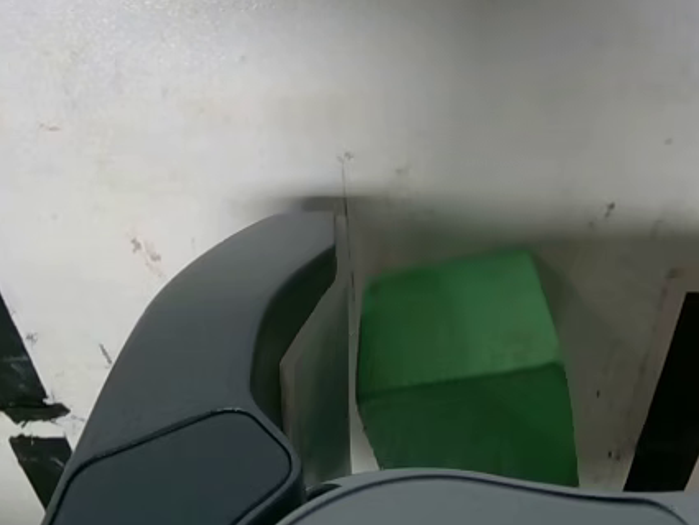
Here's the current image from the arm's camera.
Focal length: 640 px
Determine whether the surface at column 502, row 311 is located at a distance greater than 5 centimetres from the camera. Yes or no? yes
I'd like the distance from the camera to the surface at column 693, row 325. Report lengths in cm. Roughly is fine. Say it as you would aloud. sixteen centimetres
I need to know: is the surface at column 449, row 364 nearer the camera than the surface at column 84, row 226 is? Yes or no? yes
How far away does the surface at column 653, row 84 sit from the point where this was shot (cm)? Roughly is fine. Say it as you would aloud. thirteen centimetres
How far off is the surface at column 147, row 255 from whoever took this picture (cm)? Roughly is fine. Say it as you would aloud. fifteen centimetres
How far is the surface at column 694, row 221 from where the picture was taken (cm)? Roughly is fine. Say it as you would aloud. fourteen centimetres
